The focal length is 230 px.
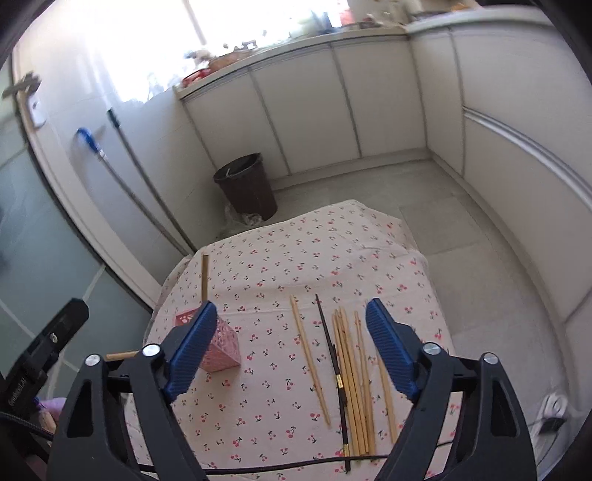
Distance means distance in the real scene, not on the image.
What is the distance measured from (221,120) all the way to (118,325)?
105.7 cm

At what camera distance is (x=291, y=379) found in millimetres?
303

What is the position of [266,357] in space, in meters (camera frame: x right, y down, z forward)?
(-0.042, 0.187, 0.343)

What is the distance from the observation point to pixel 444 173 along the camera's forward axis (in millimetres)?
973

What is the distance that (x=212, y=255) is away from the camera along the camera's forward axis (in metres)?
0.608

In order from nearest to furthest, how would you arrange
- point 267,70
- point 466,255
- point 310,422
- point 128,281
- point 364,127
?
point 310,422 → point 128,281 → point 466,255 → point 267,70 → point 364,127

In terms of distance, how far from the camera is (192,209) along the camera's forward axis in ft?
3.216

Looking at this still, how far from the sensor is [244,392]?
0.304 m

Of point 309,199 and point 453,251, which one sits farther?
point 309,199

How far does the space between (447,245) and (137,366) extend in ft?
2.836

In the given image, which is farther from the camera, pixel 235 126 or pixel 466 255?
pixel 235 126

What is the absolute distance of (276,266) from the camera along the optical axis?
0.484 m

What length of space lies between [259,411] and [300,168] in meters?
1.171

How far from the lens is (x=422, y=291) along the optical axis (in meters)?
0.335

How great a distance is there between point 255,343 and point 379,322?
32.4 centimetres

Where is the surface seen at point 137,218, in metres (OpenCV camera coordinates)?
(-0.523, -0.088, 0.638)

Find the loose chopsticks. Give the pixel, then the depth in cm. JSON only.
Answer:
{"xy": [352, 370], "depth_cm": 28.1}

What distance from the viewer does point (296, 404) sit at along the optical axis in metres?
0.269

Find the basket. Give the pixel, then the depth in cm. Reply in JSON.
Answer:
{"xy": [222, 349], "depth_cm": 30.6}

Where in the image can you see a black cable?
(296, 464)
